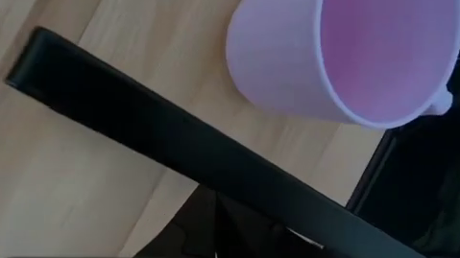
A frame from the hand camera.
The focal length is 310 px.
Input: how far the lilac mug near x=347, y=47 from gripper fingers
No need to be exact.
Output: 15 centimetres.
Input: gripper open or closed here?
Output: Can't tell from this frame, since a pair of jaws isn't clearly visible.
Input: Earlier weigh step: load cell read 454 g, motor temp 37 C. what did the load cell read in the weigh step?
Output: The load cell read 454 g.
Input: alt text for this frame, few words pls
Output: Lilac mug and black bar over wood
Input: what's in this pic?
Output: A pinkish-lilac mug sits at the upper right above a light wood surface, with a long black bar crossing the frame diagonally and other dark parts along the bottom and right.
